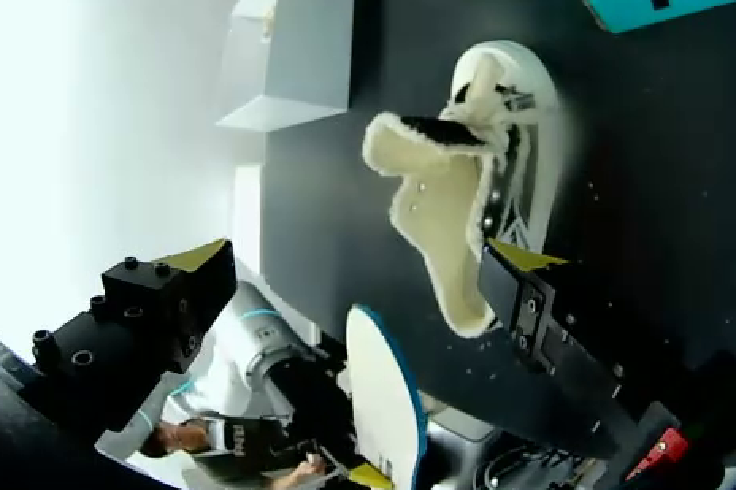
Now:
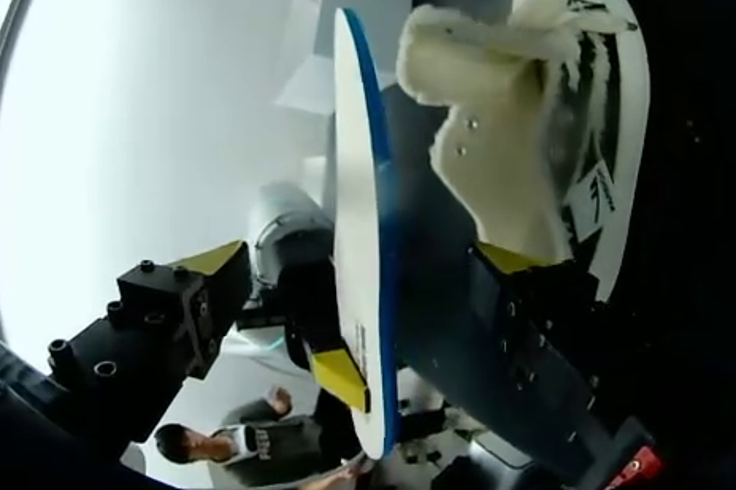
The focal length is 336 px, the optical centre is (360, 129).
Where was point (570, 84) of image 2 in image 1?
[499, 171]
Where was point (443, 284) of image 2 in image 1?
[395, 294]
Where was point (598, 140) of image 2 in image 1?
[517, 203]
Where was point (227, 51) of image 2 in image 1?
[159, 60]
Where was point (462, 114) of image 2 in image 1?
[413, 181]
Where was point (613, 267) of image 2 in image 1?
hidden
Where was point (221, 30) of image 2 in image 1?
[152, 39]
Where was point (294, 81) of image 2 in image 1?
[241, 112]
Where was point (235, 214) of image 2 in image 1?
[175, 225]
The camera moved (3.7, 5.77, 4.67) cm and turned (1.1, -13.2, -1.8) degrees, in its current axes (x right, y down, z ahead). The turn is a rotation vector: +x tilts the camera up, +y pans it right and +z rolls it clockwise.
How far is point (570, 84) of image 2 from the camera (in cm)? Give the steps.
In image 1: (499, 171)
Lens distortion: too large to triangulate
Depth ≈ 13.8 cm
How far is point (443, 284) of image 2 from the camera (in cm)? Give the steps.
In image 1: (395, 294)
Lens distortion: too large to triangulate
Depth ≈ 31.8 cm
